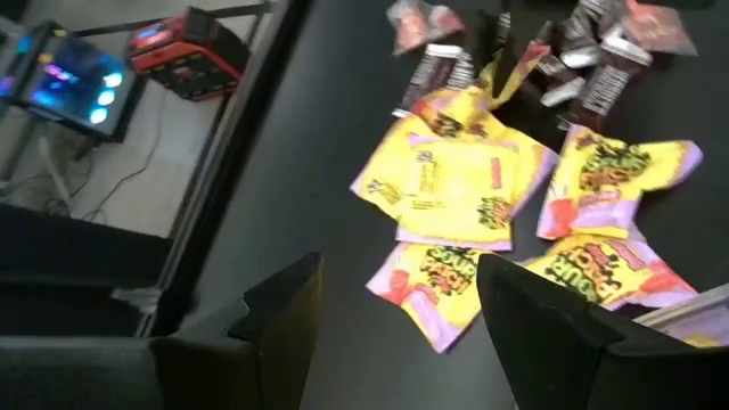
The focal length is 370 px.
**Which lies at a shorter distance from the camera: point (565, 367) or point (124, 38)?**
point (565, 367)

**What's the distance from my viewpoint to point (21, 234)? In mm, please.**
1061

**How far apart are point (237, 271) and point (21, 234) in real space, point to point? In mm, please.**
1113

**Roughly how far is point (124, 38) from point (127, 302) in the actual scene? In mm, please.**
2965

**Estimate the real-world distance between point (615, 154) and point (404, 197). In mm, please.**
136

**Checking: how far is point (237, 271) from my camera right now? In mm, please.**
374

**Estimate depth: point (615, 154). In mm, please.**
222

